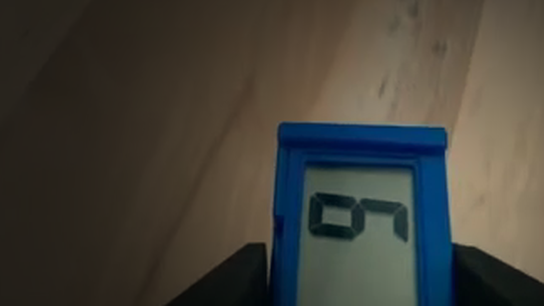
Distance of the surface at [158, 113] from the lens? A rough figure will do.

roughly 17 centimetres

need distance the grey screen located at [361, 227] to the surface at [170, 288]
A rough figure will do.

roughly 7 centimetres

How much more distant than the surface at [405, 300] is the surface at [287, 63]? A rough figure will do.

roughly 9 centimetres

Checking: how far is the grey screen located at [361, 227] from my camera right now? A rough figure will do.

roughly 10 centimetres

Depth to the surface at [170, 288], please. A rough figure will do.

roughly 14 centimetres

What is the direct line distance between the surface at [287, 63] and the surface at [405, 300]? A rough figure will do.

roughly 11 centimetres

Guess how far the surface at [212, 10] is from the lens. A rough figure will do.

roughly 19 centimetres

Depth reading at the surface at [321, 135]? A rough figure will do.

roughly 11 centimetres

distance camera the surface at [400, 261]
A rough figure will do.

roughly 10 centimetres

